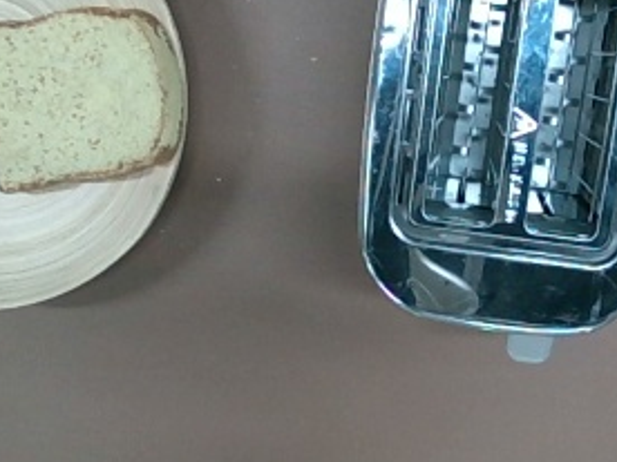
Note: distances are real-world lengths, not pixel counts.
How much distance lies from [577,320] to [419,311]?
82 millimetres

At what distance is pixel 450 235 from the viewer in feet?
1.418

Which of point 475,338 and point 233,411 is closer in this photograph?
point 475,338

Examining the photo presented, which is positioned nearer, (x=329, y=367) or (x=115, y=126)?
(x=115, y=126)

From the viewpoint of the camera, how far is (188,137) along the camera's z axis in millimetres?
639

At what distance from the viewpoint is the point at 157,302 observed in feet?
2.182

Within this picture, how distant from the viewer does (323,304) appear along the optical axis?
2.102ft

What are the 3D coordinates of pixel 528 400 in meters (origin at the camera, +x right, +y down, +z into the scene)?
(0.162, 0.126, 0.624)

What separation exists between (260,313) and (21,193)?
7.19 inches

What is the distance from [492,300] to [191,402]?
0.313 m

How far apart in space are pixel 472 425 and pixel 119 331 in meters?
0.270

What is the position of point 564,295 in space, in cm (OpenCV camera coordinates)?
(13.0, 3.3, 42.6)

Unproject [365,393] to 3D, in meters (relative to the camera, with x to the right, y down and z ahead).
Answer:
(0.044, 0.121, 0.647)

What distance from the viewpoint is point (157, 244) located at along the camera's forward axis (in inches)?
25.89

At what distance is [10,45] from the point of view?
61.8cm

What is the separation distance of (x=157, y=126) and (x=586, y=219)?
0.281 m

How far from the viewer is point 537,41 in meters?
0.409

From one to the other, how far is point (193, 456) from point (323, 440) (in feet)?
0.327

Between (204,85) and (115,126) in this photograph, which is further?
(204,85)

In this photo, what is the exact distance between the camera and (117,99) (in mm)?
589

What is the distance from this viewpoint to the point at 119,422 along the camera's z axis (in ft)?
2.257
